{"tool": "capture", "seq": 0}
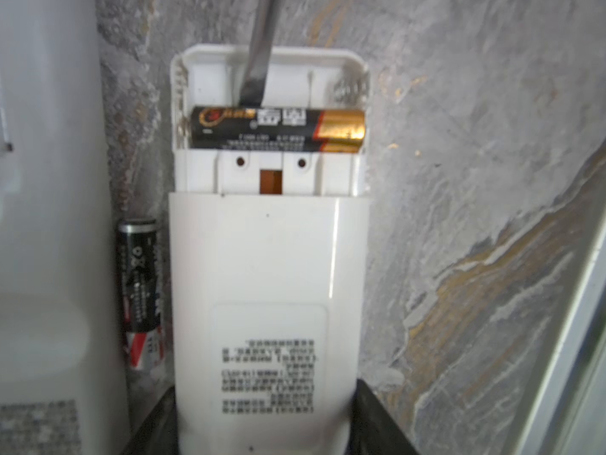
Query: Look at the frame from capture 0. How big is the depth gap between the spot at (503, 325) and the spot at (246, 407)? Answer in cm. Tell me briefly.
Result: Just about 3.6 centimetres.
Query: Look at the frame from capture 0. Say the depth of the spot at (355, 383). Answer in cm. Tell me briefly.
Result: 8.5 centimetres, roughly.
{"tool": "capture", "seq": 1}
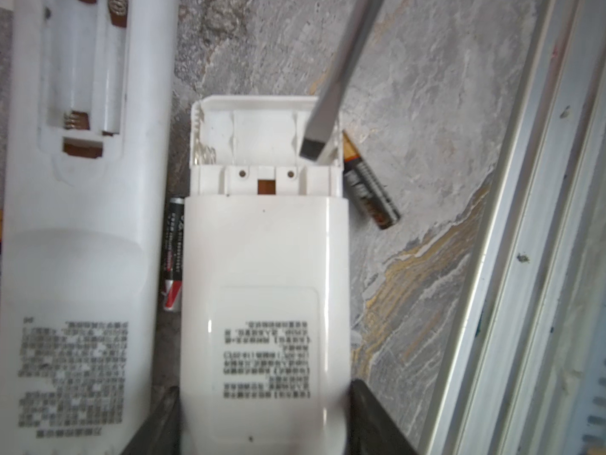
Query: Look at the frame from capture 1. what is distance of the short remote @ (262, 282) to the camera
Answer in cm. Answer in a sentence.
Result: The short remote @ (262, 282) sits about 8.3 centimetres away.
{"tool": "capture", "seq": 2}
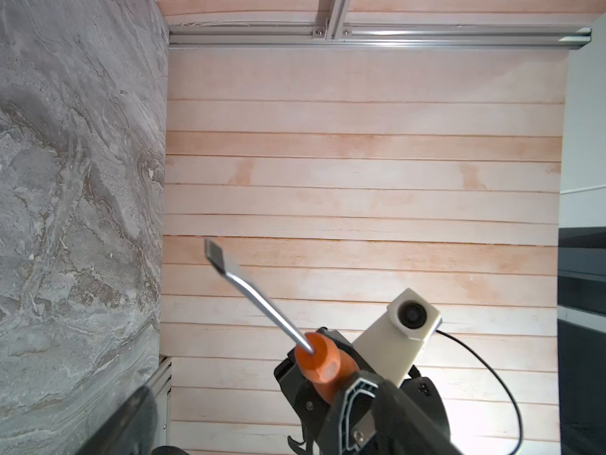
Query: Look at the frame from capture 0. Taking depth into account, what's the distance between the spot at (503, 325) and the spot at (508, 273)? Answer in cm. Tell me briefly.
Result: About 1.8 centimetres, straight-line.
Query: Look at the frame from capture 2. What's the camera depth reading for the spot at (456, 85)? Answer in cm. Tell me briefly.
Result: Somewhere near 73.8 centimetres.
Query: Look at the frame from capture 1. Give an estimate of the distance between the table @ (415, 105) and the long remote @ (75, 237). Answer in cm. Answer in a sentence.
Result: They're about 15.4 centimetres apart.
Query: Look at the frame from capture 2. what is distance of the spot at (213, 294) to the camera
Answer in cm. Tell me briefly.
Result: Roughly 67.5 centimetres.
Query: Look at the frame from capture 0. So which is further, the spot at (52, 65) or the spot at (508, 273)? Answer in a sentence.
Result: That would be the spot at (508, 273).
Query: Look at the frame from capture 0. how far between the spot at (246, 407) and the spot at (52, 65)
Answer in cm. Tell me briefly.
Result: Looks like 9.1 centimetres.
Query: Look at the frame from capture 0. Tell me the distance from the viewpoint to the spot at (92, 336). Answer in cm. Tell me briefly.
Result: Around 6.6 centimetres.
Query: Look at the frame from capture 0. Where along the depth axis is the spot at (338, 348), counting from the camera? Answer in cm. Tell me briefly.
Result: 7.9 centimetres from the camera.
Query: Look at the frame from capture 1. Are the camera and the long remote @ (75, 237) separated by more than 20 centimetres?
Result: Nope.
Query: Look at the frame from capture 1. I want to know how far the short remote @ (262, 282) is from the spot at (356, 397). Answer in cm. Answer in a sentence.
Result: My estimate is 4.2 centimetres.
